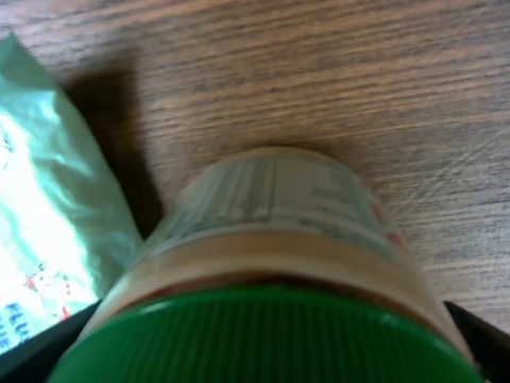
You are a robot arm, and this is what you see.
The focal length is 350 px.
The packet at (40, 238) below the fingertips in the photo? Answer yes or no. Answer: No
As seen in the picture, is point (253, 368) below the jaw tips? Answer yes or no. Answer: Yes
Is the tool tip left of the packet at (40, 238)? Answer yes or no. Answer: No
